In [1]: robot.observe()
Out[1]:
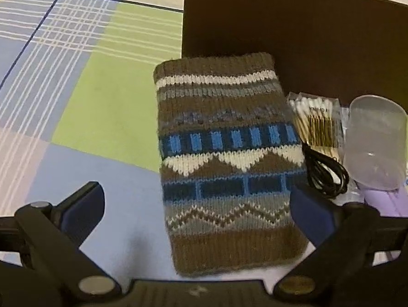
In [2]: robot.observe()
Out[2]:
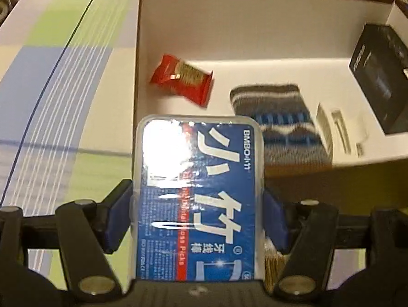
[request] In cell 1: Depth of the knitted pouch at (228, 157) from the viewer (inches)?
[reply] 7.9
